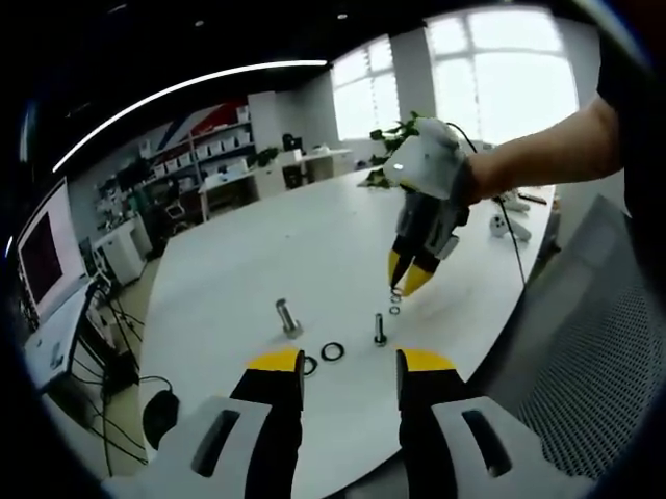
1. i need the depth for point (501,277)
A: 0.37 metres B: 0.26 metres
A
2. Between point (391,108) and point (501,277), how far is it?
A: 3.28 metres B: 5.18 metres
A
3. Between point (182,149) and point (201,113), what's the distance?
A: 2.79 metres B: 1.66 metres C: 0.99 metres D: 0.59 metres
C
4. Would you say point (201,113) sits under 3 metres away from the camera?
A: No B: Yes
A
